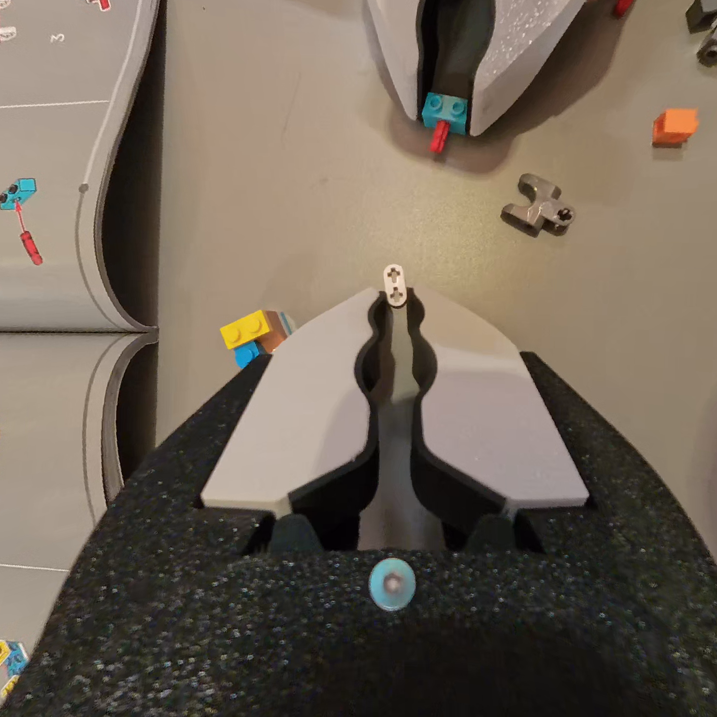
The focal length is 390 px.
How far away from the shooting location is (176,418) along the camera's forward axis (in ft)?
0.54

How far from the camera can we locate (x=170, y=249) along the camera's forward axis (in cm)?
16.1

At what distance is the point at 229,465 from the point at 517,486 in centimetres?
5.0

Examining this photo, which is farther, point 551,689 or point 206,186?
point 206,186

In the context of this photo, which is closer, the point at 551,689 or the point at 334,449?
the point at 551,689

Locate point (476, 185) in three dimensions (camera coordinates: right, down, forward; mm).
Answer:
(44, -65, 136)

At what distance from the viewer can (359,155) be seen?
14.4 centimetres

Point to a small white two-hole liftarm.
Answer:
(394,285)

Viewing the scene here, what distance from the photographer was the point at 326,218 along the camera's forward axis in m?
0.15

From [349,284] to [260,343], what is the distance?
39mm

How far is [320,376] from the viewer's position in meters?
0.09

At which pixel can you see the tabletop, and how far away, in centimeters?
(283, 180), 15.0 centimeters

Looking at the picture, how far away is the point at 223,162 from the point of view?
154 mm

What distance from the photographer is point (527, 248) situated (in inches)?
5.28

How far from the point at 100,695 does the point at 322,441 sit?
40mm

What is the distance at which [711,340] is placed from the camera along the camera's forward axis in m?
0.12

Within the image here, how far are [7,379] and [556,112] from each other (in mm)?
219

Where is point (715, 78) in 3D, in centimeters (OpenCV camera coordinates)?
(12.7, -9.9, 11.7)

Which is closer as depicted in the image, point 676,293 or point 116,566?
point 116,566

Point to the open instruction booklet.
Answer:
(33, 106)
